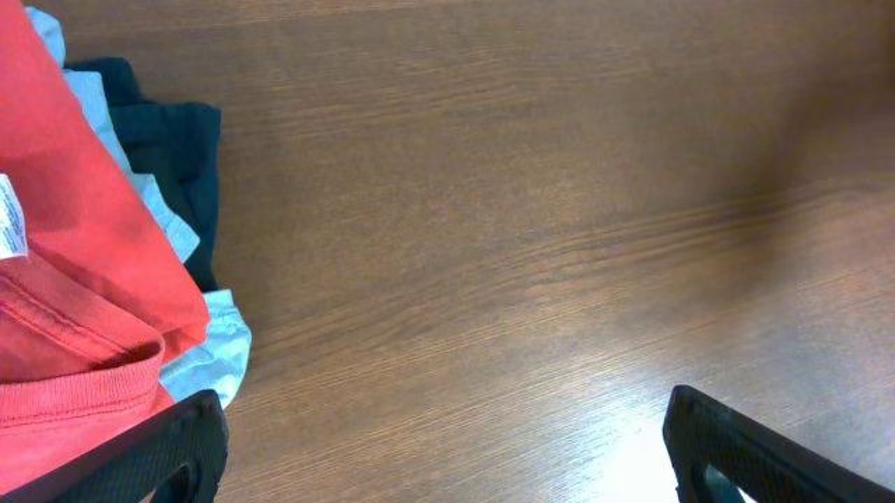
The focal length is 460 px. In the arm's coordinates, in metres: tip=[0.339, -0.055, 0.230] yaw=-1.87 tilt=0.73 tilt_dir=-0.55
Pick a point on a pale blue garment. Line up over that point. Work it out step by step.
Pale blue garment: pixel (210, 368)
Going straight down, the gripper lands at: (373, 377)
Gap right in the picture ≈ -0.098 m
Gap up in the picture ≈ 0.005 m
Picture right, in the arm's axes = (cos(yaw), sin(yaw)) = (cos(-1.87), sin(-1.87)) = (-0.295, -0.956)
Picture up, in the arm's axes = (-sin(yaw), cos(yaw)) = (0.956, -0.295)
Move = gap right * picture right + gap up * picture up = -0.098 * (-0.295, -0.956) + 0.005 * (0.956, -0.295) = (0.034, 0.092) m
Target = tip + move = (0.339, -0.055) + (0.034, 0.092) = (0.373, 0.037) m
Distance to move = sqrt(0.034^2 + 0.092^2) = 0.098 m
Lined up already (within 0.02 m)? 0.098 >= 0.02, so no
